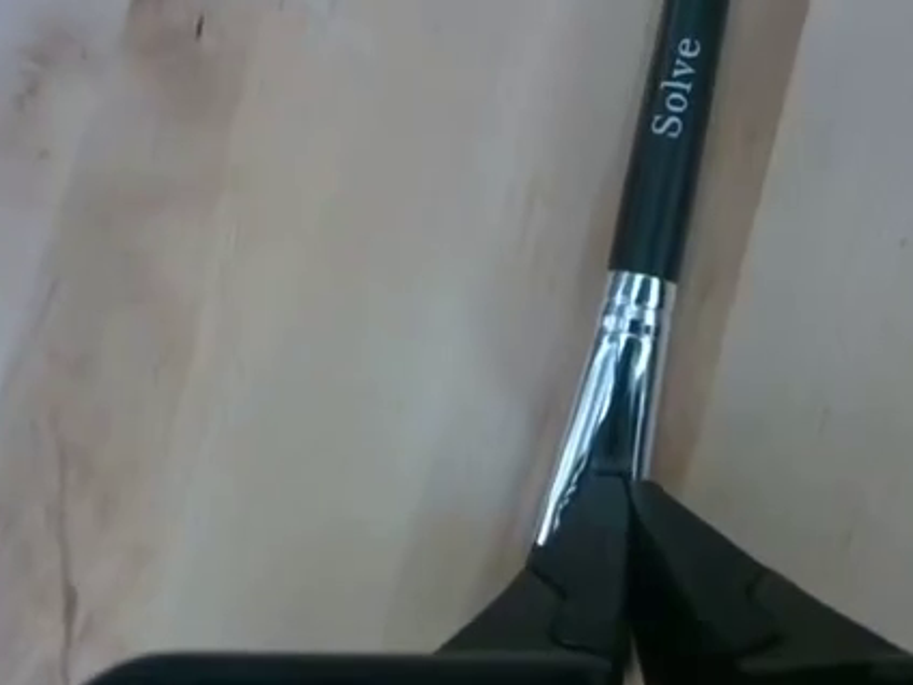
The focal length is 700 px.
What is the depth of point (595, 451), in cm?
11.2
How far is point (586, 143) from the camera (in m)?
0.12
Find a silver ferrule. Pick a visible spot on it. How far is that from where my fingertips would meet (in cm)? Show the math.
Where the fingertips would meet: at (629, 516), depth ≈ 11.0 cm
Silver ferrule: at (610, 431), depth ≈ 11.2 cm
Forward = object depth - fingertip depth = 11.2 - 11.0 = 0.2 cm
Right of the fingertips ≈ -0.3 cm
Down from the fingertips ≈ -1.3 cm
Total distance = sqrt(forward^2 + right^2 + down^2) = sqrt(0.2^2 + (-0.3)^2 + (-1.3)^2) = 1.3 cm
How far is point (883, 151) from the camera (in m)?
0.12
